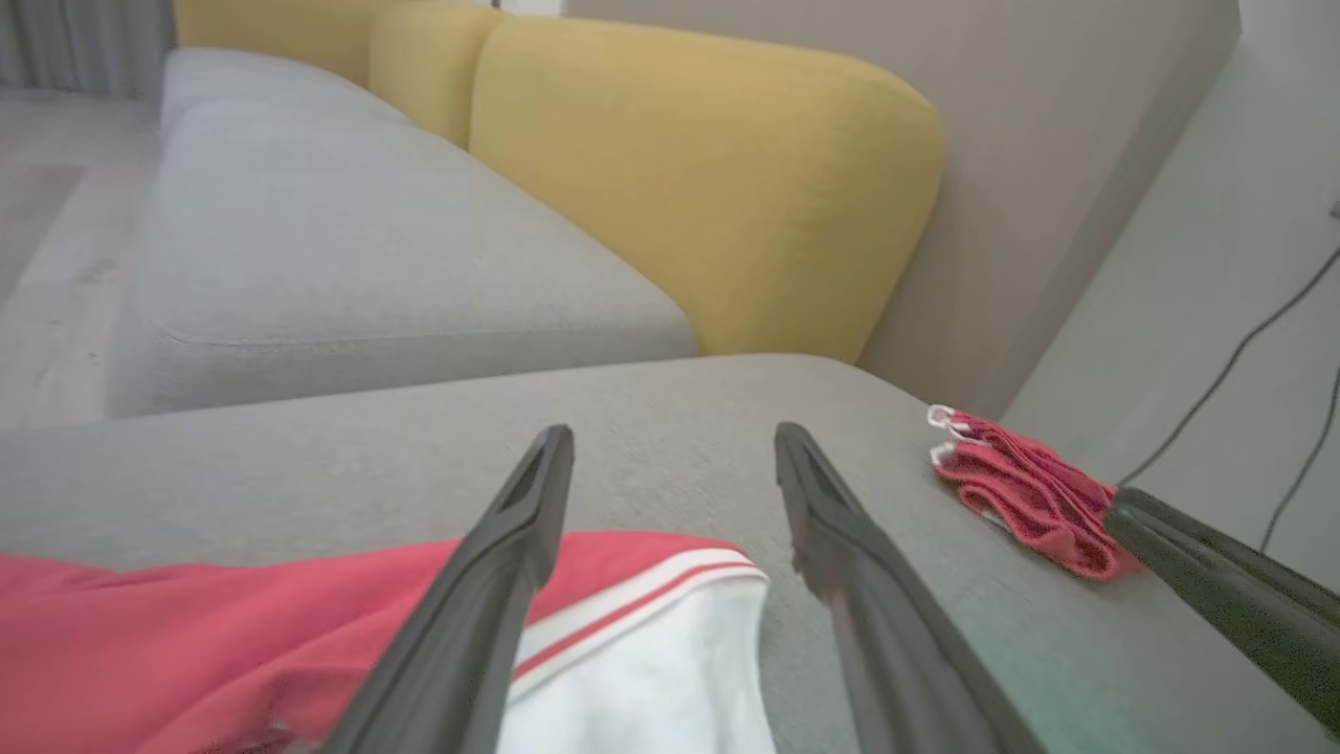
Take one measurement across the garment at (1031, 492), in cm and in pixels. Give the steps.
Physical span ≈ 6.1 cm
Endpoints: (1009, 529), (1056, 452)
Apparent span = √((1056 − 1009)² + (529 − 452)²) = 90 px
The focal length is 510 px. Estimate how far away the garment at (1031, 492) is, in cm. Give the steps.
Distance from the camera = focal length × physical span / apparent span = 510 × 6.1 / 90 = 34.6 cm
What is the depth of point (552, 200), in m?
1.031
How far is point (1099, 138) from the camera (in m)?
0.613
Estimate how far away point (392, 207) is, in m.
0.614
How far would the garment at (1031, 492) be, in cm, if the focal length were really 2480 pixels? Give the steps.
Distance from the camera = focal length × physical span / apparent span = 2480 × 6.1 / 90 = 168.1 cm
